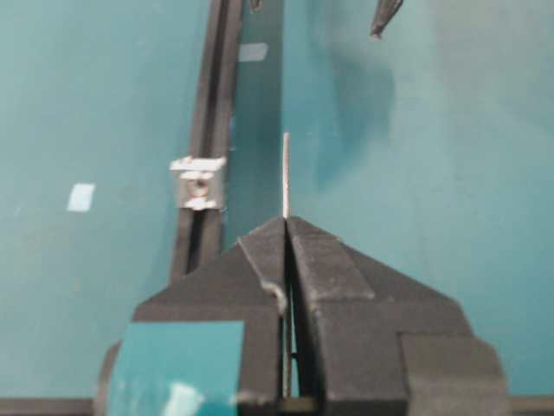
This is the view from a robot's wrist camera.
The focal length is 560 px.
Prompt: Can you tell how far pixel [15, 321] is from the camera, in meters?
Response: Around 0.256 m

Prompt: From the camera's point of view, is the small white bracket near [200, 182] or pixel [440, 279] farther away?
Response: Pixel [440, 279]

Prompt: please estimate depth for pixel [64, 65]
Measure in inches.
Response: Around 14.2 in

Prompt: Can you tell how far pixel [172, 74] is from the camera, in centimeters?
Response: Around 35.9 cm

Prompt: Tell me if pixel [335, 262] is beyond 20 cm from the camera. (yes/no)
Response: No

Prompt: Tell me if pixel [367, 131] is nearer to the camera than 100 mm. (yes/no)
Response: No

